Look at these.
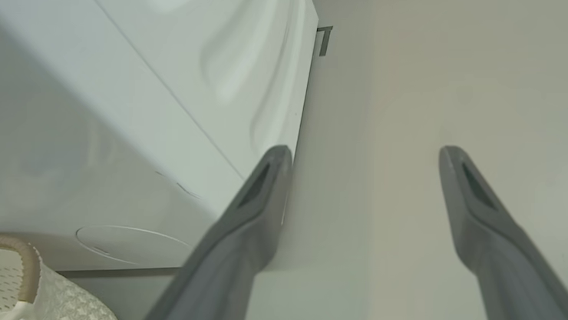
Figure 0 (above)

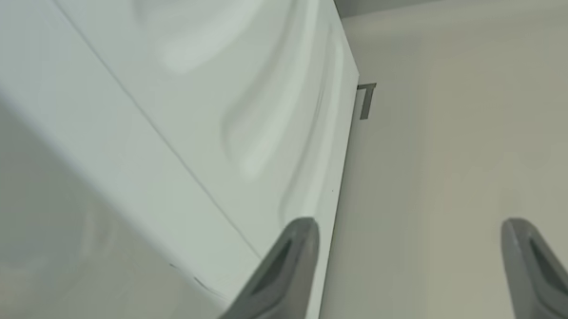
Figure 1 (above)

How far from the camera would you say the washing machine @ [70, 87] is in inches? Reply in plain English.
Roughly 9.1 inches from the viewpoint.
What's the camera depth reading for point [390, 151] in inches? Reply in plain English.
Looks like 24.0 inches.
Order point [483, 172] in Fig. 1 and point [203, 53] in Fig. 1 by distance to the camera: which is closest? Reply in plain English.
Point [203, 53] in Fig. 1 is in front.
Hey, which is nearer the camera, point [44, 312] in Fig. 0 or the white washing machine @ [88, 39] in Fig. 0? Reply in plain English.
It looks like the white washing machine @ [88, 39] in Fig. 0 is nearer.
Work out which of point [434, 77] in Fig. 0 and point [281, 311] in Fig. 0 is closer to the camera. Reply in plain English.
I'd say point [281, 311] in Fig. 0.
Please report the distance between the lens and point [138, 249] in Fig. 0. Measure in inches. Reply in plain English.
Maybe 15.8 inches.
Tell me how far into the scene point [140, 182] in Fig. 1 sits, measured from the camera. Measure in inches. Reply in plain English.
Its depth is about 10.1 inches.
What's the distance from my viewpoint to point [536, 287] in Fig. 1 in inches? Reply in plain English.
3.3 inches.
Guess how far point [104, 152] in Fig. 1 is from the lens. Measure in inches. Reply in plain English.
9.5 inches from the camera.
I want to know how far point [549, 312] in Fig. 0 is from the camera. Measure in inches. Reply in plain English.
2.3 inches.
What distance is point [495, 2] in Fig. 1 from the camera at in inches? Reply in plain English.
Looks like 31.6 inches.
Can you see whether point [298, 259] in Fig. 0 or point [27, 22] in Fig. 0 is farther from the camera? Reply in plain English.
Point [298, 259] in Fig. 0 sits farther back.
